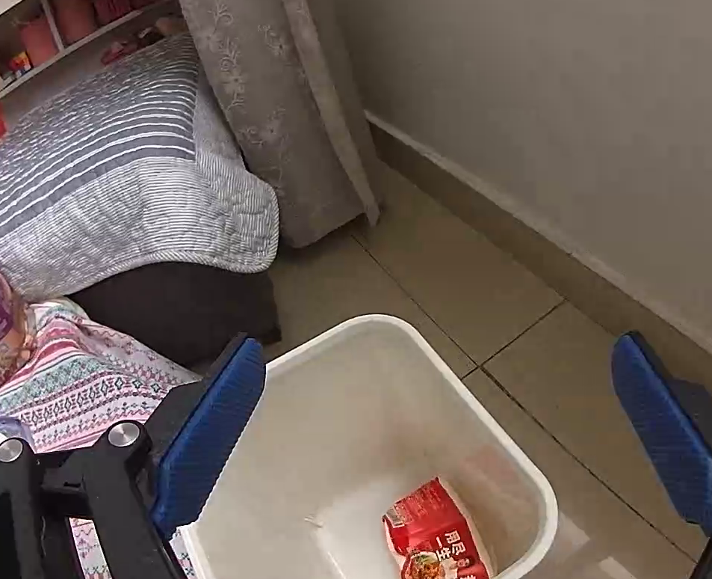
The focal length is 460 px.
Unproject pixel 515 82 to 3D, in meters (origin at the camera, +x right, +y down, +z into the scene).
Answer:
(0.189, -0.248, 0.491)

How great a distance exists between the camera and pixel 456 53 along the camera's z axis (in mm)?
563

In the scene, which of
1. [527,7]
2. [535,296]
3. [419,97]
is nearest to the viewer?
[527,7]

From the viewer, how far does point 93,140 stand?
471 millimetres

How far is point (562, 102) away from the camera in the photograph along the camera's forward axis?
44.1cm

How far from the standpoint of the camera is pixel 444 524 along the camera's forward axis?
40.9cm

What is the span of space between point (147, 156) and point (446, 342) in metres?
0.454

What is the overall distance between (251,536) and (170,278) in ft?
1.050

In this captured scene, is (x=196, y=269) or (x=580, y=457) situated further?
(x=196, y=269)

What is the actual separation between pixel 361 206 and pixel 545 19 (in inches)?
17.50

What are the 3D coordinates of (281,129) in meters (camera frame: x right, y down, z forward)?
(-0.115, -0.228, 0.642)

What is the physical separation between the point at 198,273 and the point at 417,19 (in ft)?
1.558

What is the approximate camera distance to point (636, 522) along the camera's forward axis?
0.402 meters

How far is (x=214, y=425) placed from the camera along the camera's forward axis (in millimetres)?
89

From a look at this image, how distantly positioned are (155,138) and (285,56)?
0.230m

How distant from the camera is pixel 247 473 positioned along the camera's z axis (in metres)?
0.394

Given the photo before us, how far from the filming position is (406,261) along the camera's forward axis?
30.03 inches

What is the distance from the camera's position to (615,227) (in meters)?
0.471

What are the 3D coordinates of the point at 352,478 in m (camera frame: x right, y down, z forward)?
(-0.011, 0.209, 0.482)

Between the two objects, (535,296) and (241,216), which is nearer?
(241,216)

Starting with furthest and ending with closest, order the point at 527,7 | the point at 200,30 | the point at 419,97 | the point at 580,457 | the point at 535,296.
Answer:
1. the point at 419,97
2. the point at 535,296
3. the point at 200,30
4. the point at 580,457
5. the point at 527,7

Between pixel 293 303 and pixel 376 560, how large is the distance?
43.3 cm

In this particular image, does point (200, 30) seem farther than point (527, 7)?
Yes
